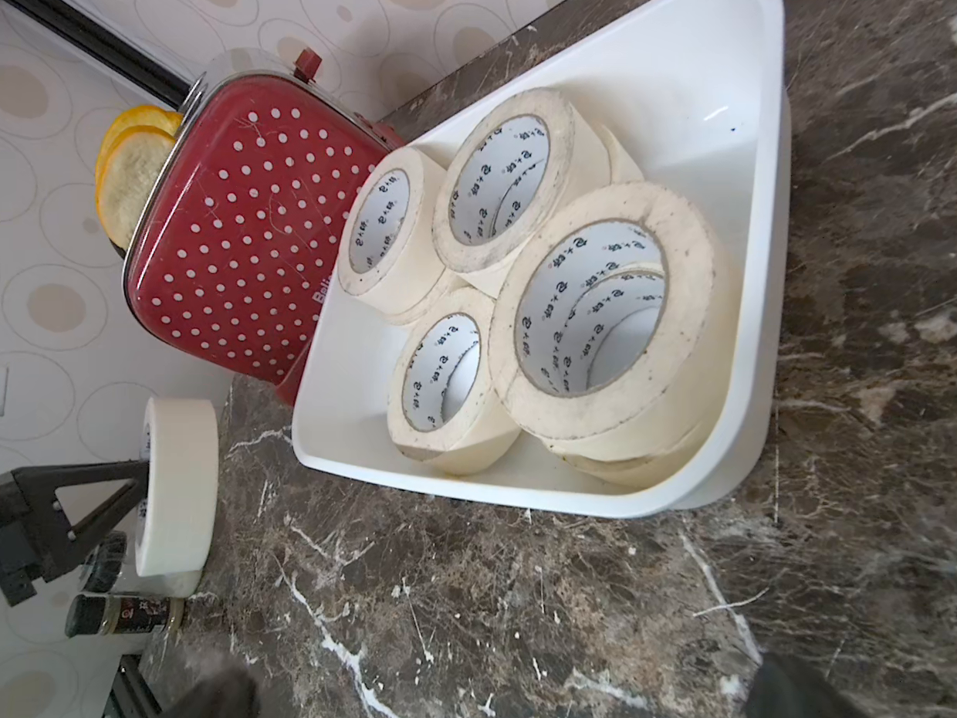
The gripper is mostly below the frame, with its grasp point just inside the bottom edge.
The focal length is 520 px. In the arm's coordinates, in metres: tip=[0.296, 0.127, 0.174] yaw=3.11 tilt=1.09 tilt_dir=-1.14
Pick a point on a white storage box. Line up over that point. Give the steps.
White storage box: at (672, 76)
Going straight down, the gripper lands at: (778, 679)
Gap right in the picture: about 0.015 m, after correcting for the viewing angle (in raw pixels, the point is left of the landing spot)
Gap up in the picture: about 0.285 m
Picture right, in the arm's axes = (cos(yaw), sin(yaw)) = (cos(3.11), sin(3.11)) = (-1.000, 0.032)
Picture up, in the arm's axes = (-sin(yaw), cos(yaw)) = (-0.032, -1.000)
Move = gap right * picture right + gap up * picture up = 0.015 * (-1.000, 0.032) + 0.285 * (-0.032, -1.000) = (-0.024, -0.285) m
New position = tip + move = (0.296, 0.127) + (-0.024, -0.285) = (0.272, -0.158) m
Distance to move = sqrt((-0.024)^2 + (-0.285)^2) = 0.286 m
Lined up before the move (within 0.02 m)? 0.286 >= 0.02, so no
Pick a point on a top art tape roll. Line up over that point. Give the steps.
Top art tape roll: at (615, 307)
Going straight down, the gripper lands at: (778, 679)
Gap right in the picture: about -0.046 m
Gap up in the picture: about 0.177 m
Picture right, in the arm's axes = (cos(yaw), sin(yaw)) = (cos(3.11), sin(3.11)) = (-1.000, 0.032)
Picture up, in the arm's axes = (-sin(yaw), cos(yaw)) = (-0.032, -1.000)
Move = gap right * picture right + gap up * picture up = -0.046 * (-1.000, 0.032) + 0.177 * (-0.032, -1.000) = (0.040, -0.178) m
New position = tip + move = (0.296, 0.127) + (0.040, -0.178) = (0.336, -0.051) m
Distance to move = sqrt(0.040^2 + (-0.178)^2) = 0.182 m
Lined up before the move (within 0.02 m)? 0.182 >= 0.02, so no
